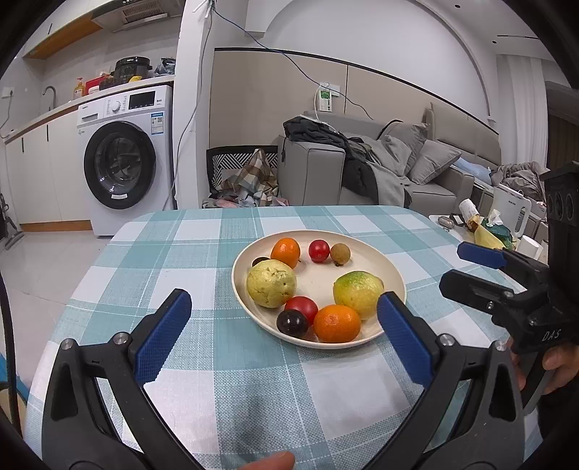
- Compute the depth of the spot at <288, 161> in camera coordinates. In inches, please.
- 49.5 in
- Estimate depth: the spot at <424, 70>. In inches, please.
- 57.0 in
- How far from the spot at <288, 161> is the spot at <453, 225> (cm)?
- 93.4 cm
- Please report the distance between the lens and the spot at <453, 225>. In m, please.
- 0.660 m
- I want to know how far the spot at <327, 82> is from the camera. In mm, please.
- 1427 mm
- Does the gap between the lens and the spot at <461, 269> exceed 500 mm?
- no
